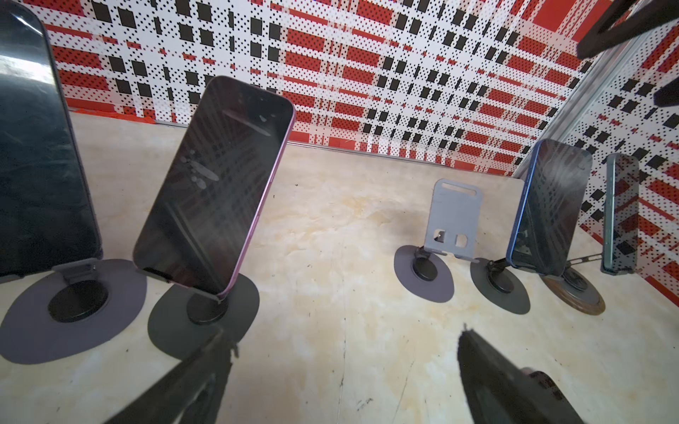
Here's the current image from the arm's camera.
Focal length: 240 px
closer to gripper tips (the purple-edged phone near (201, 221), the grey round-based stand near (178, 336)):
the purple-edged phone
lateral correction for the black phone near (621, 206):
right
